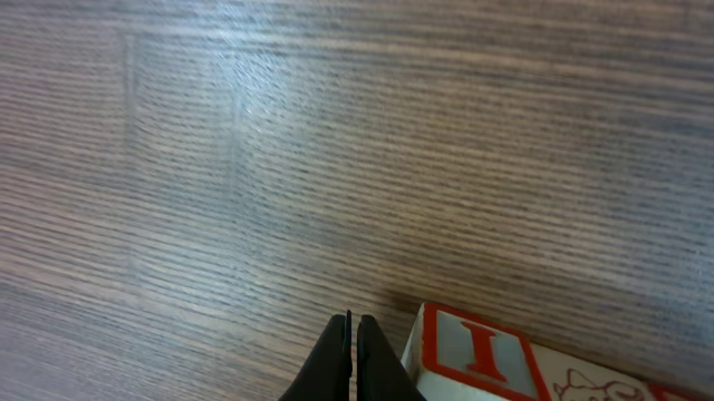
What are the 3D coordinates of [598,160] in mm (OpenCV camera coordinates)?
(59, -9, 87)

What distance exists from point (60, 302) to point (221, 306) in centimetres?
7.0

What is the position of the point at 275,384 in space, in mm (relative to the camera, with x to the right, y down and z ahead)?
(-27, 65, 125)

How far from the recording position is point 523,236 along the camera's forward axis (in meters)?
0.10

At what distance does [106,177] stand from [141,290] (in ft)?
0.13

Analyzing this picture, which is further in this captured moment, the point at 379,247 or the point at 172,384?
the point at 172,384

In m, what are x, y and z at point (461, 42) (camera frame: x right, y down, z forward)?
(0.026, -0.038, 0.087)

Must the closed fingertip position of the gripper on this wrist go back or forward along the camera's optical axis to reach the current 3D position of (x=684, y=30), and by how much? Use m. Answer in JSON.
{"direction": "back", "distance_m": 0.018}

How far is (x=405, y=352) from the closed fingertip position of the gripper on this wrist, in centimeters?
2.3

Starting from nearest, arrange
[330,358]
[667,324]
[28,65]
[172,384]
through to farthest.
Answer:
[330,358]
[667,324]
[28,65]
[172,384]

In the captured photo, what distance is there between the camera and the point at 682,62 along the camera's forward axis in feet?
0.26

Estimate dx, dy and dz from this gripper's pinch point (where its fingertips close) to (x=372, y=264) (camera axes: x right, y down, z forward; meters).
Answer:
(0.006, -0.016, 0.011)

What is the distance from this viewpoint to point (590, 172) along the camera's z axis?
88mm

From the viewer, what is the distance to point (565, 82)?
0.277 feet

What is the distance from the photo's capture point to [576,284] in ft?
0.31

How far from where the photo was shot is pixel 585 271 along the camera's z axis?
0.307ft

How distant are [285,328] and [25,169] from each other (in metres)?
0.11

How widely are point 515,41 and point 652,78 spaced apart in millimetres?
31

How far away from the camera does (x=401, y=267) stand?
10.4cm

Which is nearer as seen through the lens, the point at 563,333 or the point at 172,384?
the point at 563,333

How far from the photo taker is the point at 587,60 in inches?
3.24

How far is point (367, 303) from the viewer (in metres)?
0.11

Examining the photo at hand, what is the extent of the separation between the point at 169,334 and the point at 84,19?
10.6cm

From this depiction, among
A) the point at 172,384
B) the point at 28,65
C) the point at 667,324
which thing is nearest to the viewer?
the point at 667,324

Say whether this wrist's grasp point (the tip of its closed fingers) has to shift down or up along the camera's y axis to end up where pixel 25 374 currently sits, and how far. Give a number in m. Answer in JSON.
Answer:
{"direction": "down", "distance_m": 0.040}

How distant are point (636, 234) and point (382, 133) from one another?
0.07 meters

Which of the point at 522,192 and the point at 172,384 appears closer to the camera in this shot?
the point at 522,192
